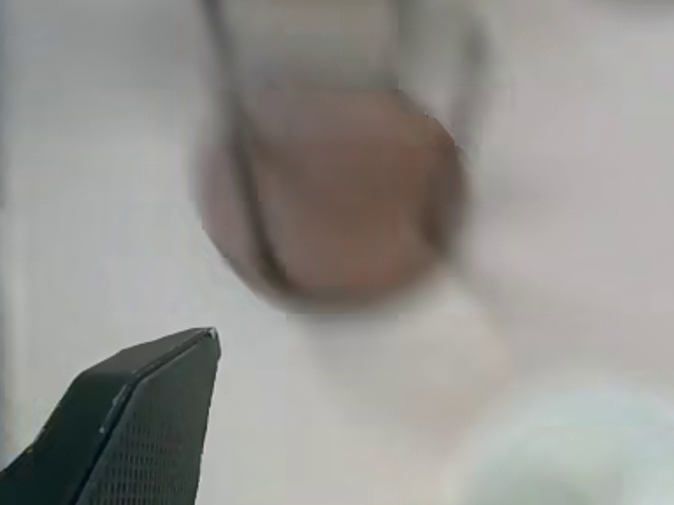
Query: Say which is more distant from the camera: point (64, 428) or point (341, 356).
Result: Point (341, 356) is the farther one.
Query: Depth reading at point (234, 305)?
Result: The depth is 25.4 cm.
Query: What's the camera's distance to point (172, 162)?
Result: 28.0 cm.
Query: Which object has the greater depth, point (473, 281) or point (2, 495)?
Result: Point (473, 281) is farther.
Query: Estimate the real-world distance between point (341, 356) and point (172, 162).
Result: approx 10.3 cm
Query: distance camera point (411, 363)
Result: It's roughly 24.8 cm from the lens.
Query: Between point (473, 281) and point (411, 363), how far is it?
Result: ~4.2 cm
